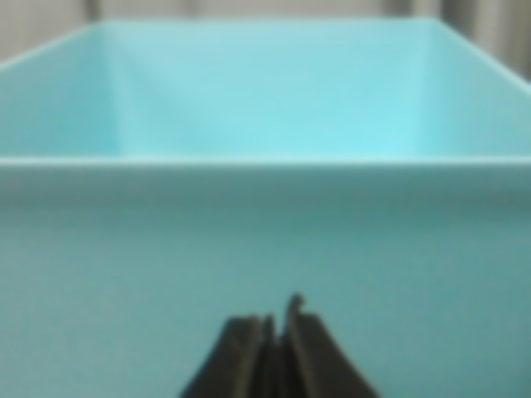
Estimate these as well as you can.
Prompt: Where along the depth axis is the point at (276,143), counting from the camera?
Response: 0.509 metres

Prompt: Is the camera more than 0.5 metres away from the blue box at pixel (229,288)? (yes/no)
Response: no

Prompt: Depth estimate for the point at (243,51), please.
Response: 0.487 metres

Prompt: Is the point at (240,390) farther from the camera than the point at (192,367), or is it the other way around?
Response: the point at (192,367)

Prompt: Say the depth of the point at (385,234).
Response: 0.200 metres

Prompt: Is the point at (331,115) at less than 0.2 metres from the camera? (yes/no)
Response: no

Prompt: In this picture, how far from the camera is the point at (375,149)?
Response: 0.505 metres

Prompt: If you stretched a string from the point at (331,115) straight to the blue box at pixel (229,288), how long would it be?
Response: 0.305 metres

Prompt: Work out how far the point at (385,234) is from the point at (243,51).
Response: 0.313 metres

